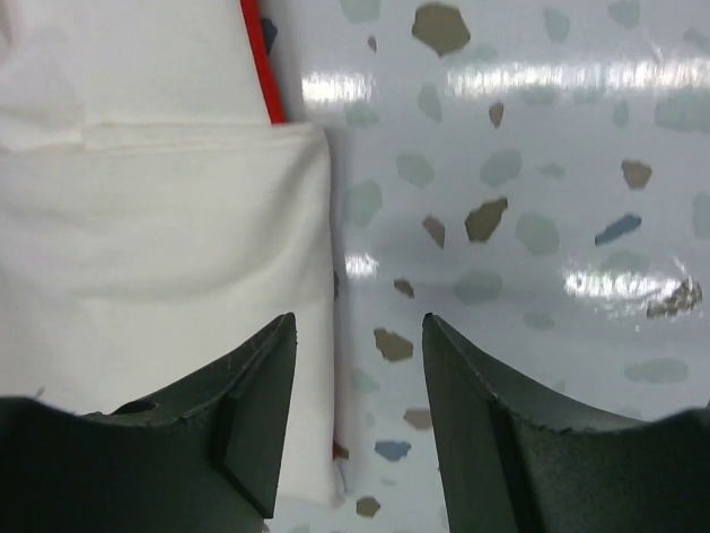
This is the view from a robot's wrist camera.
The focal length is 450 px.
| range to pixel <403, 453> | 21.5 centimeters |
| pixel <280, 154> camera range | 18.9 centimeters |
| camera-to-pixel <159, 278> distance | 23.1 centimeters |
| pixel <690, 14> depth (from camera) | 13.3 centimeters |
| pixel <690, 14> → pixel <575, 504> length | 15.4 centimeters |
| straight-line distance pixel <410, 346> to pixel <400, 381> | 1.9 centimeters |
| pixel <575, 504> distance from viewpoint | 5.0 centimeters |
